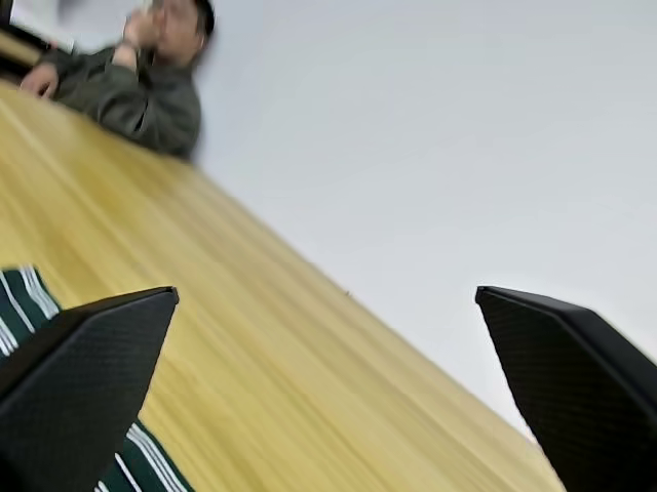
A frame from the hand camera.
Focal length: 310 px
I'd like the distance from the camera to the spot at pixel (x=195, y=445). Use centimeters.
around 22.8 cm
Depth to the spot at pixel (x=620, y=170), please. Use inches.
around 20.2 in
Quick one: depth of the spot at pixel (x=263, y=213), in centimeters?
around 82.8 cm
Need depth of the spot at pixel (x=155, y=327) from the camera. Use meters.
around 0.083 m
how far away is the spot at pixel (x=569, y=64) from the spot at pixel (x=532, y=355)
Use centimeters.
around 70.3 cm
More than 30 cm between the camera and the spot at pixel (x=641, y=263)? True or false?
true
